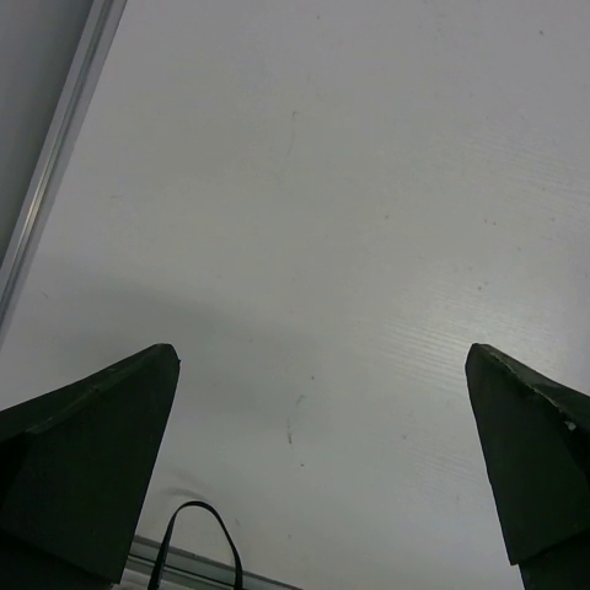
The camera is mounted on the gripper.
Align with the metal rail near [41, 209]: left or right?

My answer: left.

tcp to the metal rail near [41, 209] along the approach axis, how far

9.6 in forward.

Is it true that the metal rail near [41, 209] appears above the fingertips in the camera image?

Yes.

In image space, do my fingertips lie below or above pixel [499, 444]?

In the frame, the fingertips are above pixel [499, 444].

